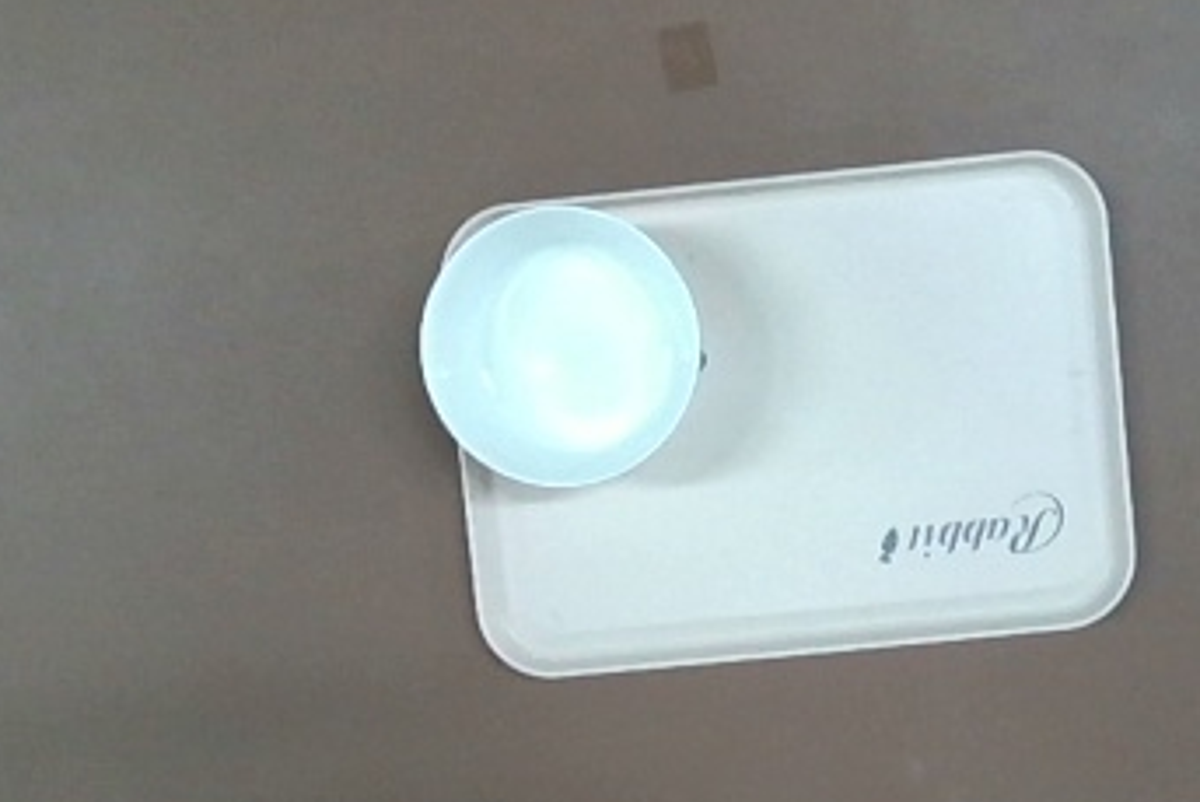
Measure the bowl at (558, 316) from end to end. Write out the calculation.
True size ~ 12.1 cm
Edges: (561, 208), (561, 485)
Size in pixels = 485 - 208 = 277 px
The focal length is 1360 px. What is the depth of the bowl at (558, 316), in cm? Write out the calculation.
Depth = focal length * true size / size in pixels = 1360 * 12.1 / 277 = 59.4 cm
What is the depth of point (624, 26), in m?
0.62
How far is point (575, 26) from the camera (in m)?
0.62
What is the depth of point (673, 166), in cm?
62.6
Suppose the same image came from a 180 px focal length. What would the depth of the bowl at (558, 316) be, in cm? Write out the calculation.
Depth = focal length * true size / size in pixels = 180 * 12.1 / 277 = 7.9 cm
